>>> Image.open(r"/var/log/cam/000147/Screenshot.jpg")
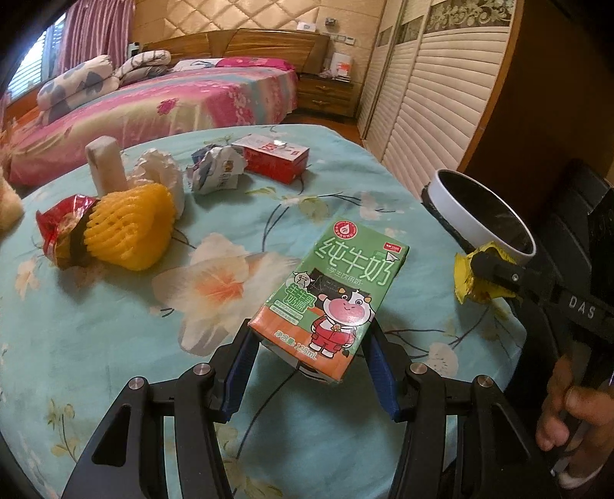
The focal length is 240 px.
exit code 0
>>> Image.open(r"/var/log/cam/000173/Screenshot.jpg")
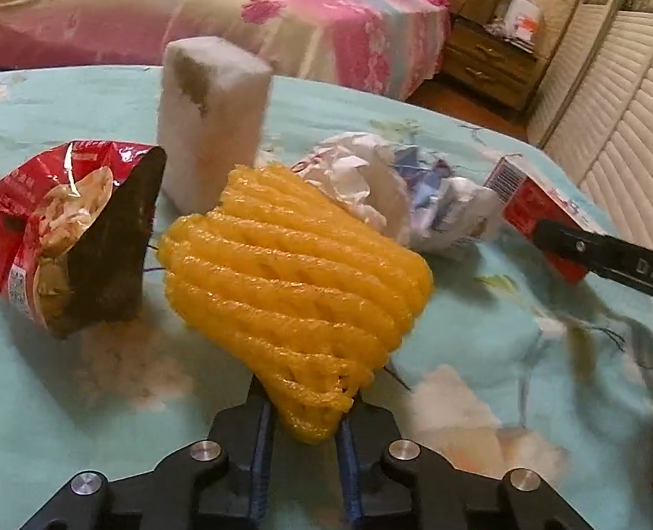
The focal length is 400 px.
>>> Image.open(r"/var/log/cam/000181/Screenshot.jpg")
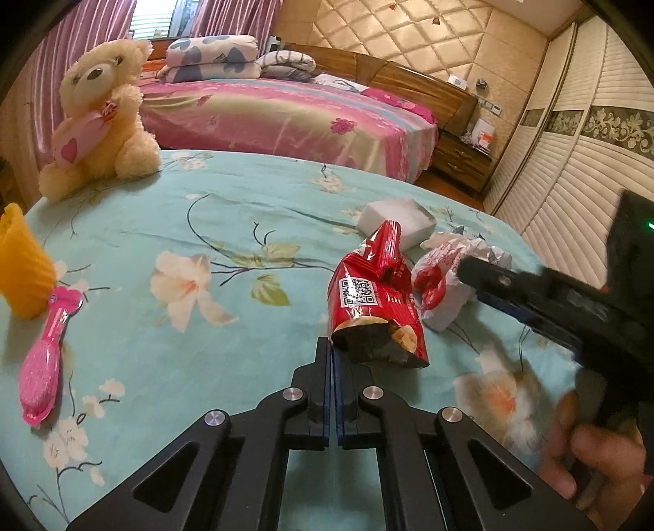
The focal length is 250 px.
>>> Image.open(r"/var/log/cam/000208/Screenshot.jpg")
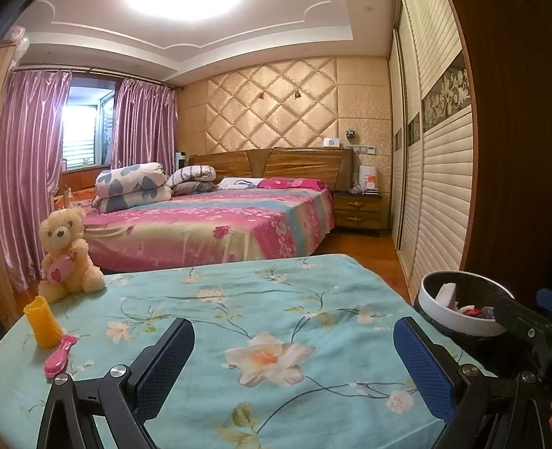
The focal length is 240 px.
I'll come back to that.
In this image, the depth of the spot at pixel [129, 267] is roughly 1.181 metres.
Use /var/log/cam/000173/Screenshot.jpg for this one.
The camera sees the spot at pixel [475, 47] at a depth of 1.685 metres.
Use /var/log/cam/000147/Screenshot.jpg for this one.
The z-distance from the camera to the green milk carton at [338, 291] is 0.106 metres.
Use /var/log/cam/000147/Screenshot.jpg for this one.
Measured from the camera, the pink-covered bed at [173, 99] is 0.469 metres away.
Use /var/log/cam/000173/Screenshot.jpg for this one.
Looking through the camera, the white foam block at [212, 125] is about 0.143 metres away.
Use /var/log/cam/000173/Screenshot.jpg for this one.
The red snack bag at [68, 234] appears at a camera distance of 0.097 metres.
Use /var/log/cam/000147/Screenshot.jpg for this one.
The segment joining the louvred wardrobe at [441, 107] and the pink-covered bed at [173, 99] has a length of 0.792 metres.
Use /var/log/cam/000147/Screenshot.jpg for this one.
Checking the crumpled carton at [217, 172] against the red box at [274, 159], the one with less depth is the crumpled carton.
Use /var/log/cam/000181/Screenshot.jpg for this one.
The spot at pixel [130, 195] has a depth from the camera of 0.199 metres.
